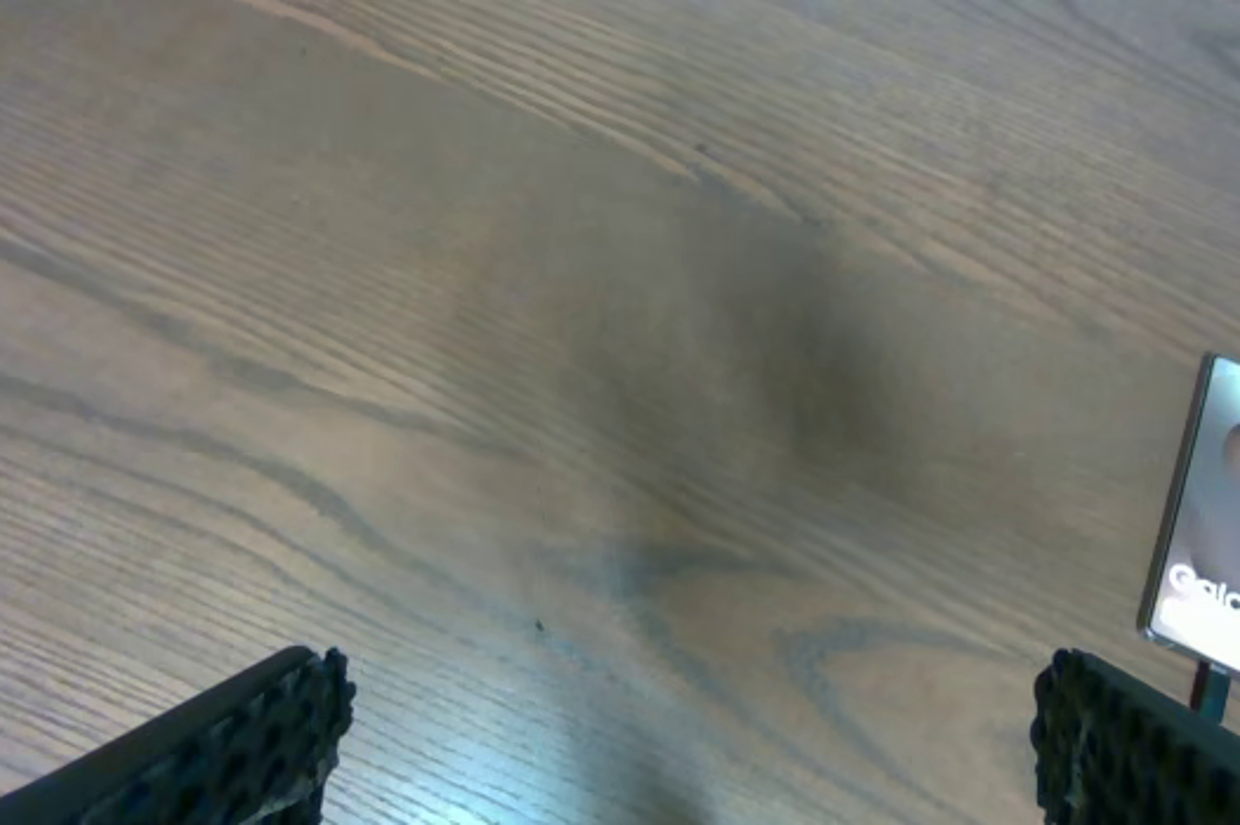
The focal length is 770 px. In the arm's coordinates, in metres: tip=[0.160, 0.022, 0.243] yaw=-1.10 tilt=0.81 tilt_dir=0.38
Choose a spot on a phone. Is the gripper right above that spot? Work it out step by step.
Phone: pixel (1234, 597)
Where the gripper would land: (630, 702)
Offset right in the picture ≈ 0.292 m
Offset up in the picture ≈ 0.050 m
Picture right, in the arm's axes = (cos(yaw), sin(yaw)) = (cos(-1.10), sin(-1.10)) = (0.454, -0.891)
Picture up, in the arm's axes = (-sin(yaw), cos(yaw)) = (0.891, 0.454)
Move = offset right × picture right + offset up × picture up = 0.292 × (0.454, -0.891) + 0.050 × (0.891, 0.454) = (0.177, -0.237) m
Target = tip + move = (0.160, 0.022) + (0.177, -0.237) = (0.337, -0.215) m
Length of the move = √(0.177² + (-0.237)²) = 0.296 m
Lined up (within 0.02 m)? 0.296 ≥ 0.02, so no
